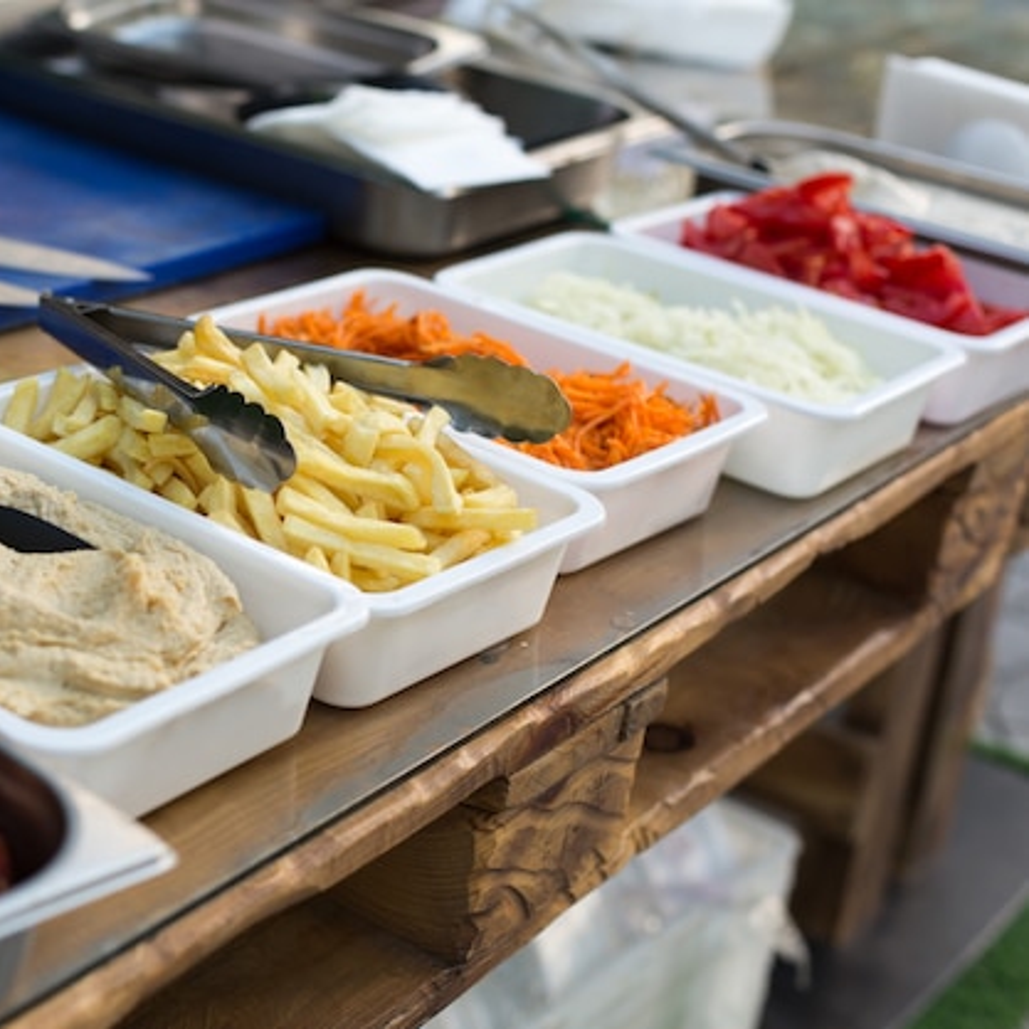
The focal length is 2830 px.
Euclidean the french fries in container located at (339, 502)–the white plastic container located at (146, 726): 18.3 centimeters
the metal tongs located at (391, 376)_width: 6.6 centimeters
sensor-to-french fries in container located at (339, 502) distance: 112.0 centimeters
